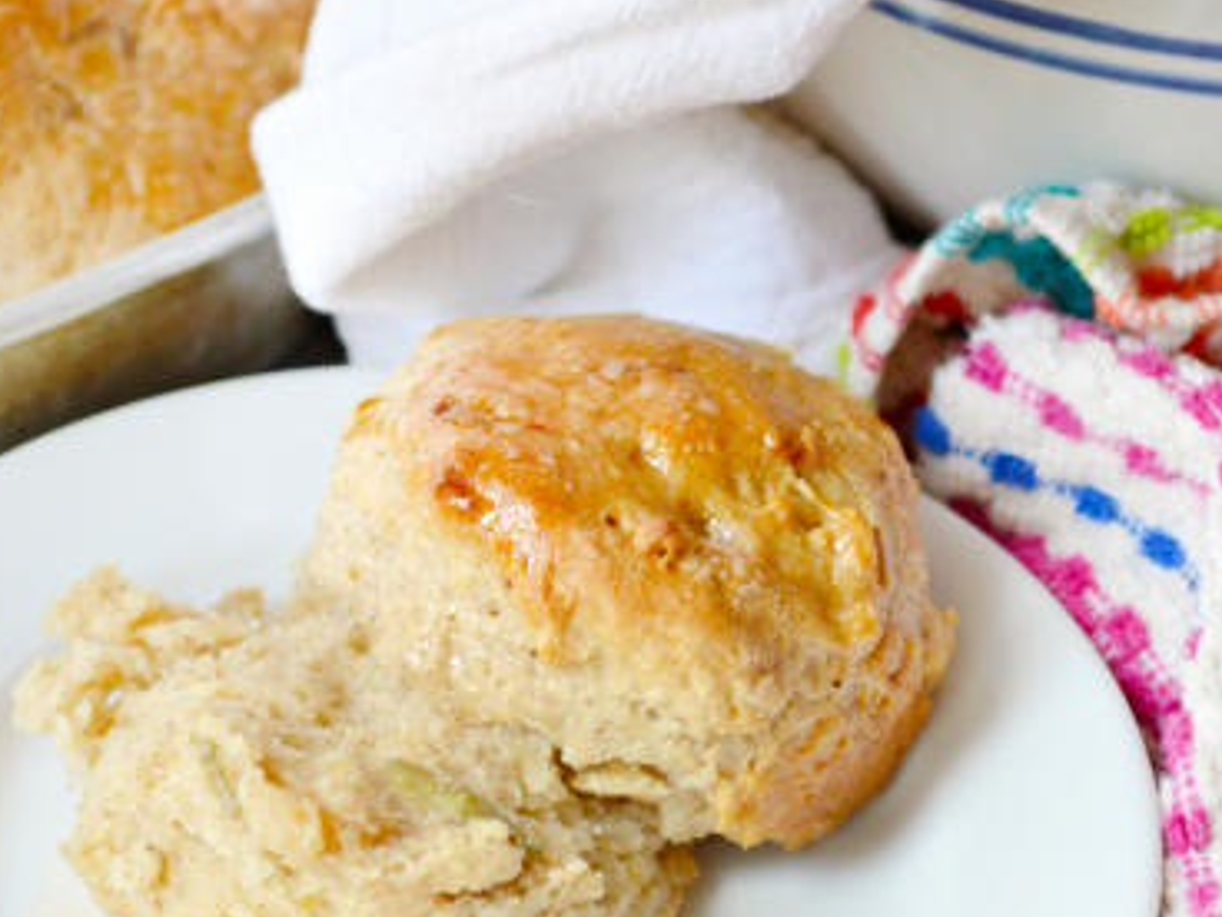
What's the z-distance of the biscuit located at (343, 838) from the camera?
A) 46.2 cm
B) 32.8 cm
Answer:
B) 32.8 cm
